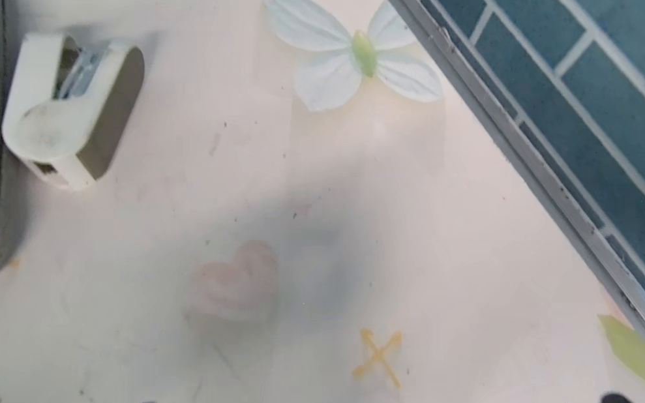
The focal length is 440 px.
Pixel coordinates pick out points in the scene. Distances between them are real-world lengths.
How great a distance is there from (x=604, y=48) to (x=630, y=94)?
1.10 inches

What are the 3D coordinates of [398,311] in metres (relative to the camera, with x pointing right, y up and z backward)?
(0.036, -0.046, -0.203)

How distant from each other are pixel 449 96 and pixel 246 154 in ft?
0.399

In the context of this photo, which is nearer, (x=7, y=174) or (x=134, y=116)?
(x=7, y=174)

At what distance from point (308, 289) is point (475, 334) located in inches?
3.13

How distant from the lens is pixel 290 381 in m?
0.187

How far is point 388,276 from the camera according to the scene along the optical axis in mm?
208

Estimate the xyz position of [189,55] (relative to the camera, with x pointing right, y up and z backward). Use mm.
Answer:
(-68, 73, -236)

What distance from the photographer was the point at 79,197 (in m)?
0.199

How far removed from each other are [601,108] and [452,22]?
0.134m

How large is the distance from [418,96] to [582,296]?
5.19 inches

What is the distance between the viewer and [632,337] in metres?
0.211

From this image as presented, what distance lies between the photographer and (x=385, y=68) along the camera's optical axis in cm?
25.2

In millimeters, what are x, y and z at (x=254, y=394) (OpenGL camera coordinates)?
(-25, -70, -184)

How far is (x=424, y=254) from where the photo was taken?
214mm

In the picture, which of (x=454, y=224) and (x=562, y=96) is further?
(x=562, y=96)

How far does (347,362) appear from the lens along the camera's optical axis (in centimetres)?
19.2

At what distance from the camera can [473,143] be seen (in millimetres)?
242

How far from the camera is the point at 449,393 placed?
0.192 m

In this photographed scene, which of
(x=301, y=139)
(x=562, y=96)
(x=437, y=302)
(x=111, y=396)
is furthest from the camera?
(x=562, y=96)

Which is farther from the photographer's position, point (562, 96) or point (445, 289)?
point (562, 96)

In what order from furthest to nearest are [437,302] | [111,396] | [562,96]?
[562,96] > [437,302] > [111,396]

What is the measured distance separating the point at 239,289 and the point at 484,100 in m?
0.180
